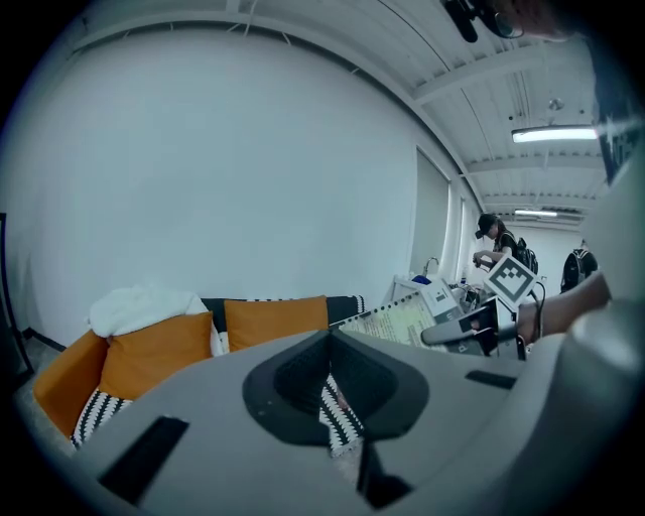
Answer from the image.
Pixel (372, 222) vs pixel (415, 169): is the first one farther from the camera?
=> Nope.
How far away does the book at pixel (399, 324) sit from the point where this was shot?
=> 244 mm.
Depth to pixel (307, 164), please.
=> 854 mm.
